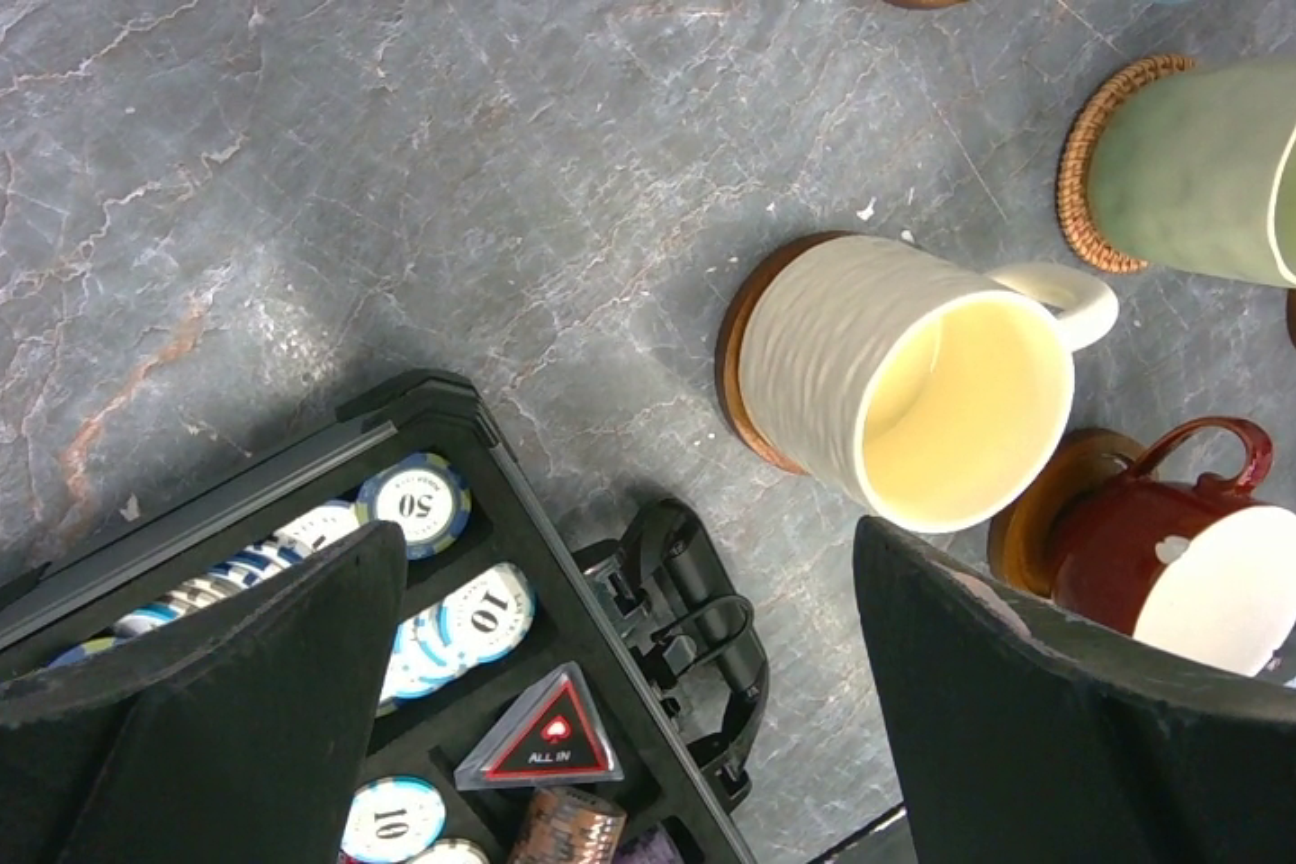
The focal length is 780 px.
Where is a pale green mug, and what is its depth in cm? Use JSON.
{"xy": [1241, 152], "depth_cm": 28.8}
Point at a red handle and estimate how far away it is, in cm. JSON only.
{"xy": [1241, 485], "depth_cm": 35.2}
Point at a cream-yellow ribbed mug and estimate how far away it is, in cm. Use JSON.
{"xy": [837, 364], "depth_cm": 26.5}
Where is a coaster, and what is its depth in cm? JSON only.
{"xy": [1102, 256], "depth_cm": 37.7}
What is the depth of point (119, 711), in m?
0.067
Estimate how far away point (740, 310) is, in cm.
32.3
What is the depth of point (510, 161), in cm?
28.5
